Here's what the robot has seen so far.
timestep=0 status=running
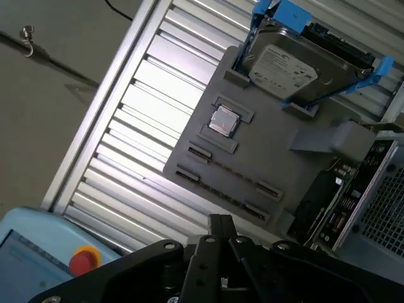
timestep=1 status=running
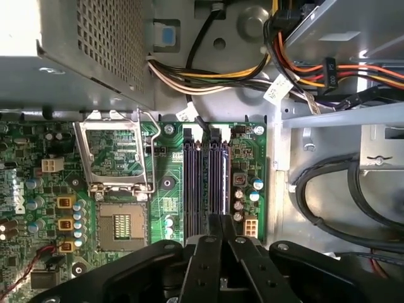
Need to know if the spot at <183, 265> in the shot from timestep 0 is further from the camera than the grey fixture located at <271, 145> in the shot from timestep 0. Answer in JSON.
{"answer": false}

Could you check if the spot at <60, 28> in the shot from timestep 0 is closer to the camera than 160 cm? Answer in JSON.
{"answer": true}

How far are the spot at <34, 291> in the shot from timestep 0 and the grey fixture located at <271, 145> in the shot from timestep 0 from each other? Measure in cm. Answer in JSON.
{"answer_cm": 38.5}

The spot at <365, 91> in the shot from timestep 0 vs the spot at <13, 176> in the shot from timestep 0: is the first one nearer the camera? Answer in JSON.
{"answer": true}

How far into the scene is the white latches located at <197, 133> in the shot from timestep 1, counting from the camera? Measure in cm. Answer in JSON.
{"answer_cm": 18.4}

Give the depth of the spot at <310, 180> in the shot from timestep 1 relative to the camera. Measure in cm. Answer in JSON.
{"answer_cm": 22.3}

